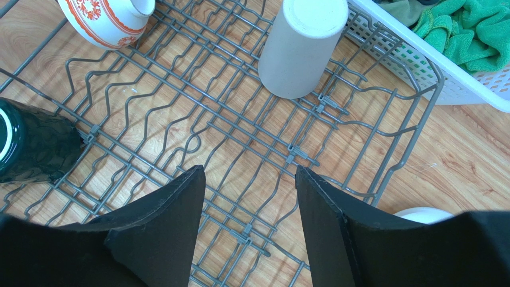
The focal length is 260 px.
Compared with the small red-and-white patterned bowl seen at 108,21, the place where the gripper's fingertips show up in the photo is lower.
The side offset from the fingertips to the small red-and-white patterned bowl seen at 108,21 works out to 15.6 centimeters left.
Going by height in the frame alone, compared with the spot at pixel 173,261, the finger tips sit higher.
